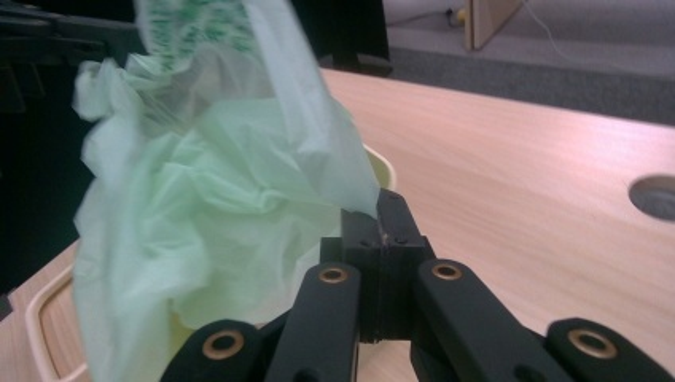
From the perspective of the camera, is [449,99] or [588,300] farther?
[449,99]

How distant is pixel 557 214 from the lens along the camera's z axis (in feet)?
0.956

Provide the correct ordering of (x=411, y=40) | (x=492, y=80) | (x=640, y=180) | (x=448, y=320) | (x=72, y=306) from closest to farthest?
(x=448, y=320), (x=640, y=180), (x=72, y=306), (x=492, y=80), (x=411, y=40)

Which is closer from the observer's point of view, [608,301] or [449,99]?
[608,301]

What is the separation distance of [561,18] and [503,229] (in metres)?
1.819

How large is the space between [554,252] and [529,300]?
0.155 ft

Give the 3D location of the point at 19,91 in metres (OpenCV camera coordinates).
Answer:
(-0.176, -0.055, 0.191)

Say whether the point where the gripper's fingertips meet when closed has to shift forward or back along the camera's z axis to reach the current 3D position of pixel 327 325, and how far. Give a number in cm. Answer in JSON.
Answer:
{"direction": "back", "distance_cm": 5.3}

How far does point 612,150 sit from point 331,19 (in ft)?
4.462

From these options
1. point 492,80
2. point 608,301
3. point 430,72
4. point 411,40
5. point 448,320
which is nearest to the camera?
point 448,320

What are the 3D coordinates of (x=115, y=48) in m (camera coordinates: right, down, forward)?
(-0.125, -0.081, 0.193)

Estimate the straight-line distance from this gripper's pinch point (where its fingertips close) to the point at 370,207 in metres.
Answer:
0.008

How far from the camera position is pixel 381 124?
44.0 centimetres

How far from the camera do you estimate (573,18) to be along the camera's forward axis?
1.589 metres

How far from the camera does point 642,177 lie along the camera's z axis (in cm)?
29.1

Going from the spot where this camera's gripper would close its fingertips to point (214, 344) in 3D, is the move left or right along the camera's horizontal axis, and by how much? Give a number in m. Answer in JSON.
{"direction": "left", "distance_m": 0.030}

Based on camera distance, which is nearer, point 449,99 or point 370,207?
point 370,207

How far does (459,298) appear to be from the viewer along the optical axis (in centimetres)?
6.6

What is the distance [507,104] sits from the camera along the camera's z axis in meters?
0.399

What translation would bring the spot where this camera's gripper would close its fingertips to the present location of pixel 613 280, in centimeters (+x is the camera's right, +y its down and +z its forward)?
(18.9, 5.8, 13.3)

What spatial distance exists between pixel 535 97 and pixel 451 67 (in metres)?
0.429

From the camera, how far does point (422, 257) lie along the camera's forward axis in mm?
82

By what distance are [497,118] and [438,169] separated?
0.319 ft

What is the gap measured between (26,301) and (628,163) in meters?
0.667

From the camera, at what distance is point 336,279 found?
74 millimetres

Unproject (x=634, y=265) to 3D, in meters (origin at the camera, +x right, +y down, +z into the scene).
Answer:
(0.215, 0.053, 0.248)

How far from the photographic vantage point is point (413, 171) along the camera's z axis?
372 mm
